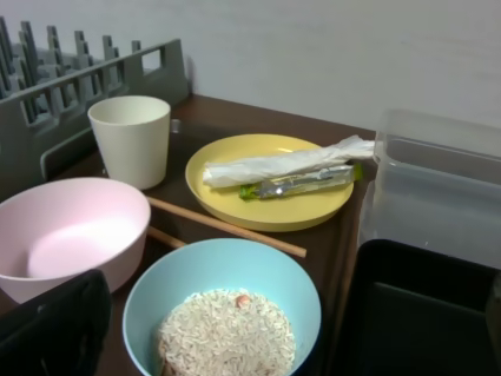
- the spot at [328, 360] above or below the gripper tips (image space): below
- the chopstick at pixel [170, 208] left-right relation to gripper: left
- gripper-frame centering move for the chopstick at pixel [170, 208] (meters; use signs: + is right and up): -0.126, -0.128
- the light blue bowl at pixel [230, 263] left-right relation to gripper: left
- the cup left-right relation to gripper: left
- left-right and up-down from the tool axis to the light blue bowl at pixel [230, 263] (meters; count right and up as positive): -0.049, -0.117
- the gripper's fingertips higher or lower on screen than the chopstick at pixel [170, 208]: lower
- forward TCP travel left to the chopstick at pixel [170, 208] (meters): 0.261
